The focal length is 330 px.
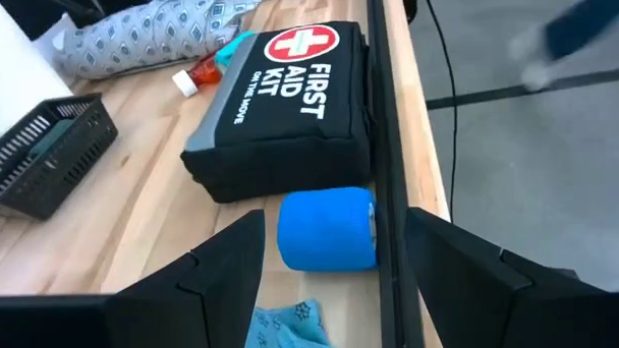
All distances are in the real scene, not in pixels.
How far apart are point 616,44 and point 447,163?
0.976m

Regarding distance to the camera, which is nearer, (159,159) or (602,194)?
(159,159)

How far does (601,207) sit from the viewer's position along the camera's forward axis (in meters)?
1.020

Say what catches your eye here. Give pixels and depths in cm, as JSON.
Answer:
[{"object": "blue roll", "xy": [328, 230], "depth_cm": 18.3}]

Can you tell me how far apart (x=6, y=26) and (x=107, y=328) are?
56.0 cm

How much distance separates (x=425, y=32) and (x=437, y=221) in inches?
82.86

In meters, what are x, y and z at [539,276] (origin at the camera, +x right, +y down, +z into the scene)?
(0.044, 0.020, 0.063)

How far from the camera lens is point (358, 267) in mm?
189

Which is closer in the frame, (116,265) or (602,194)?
(116,265)

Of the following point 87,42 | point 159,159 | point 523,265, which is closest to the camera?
point 523,265

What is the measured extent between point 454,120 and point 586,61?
2.091 ft

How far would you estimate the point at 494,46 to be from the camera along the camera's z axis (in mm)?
1681

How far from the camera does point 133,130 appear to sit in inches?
16.05

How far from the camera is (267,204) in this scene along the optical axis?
10.39 inches

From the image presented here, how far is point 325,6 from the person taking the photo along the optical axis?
0.481 m

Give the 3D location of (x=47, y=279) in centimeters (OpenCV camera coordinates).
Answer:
(-22.4, 9.0, 28.3)

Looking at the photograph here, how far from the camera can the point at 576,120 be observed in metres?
1.247

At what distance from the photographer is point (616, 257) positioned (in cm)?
91.9
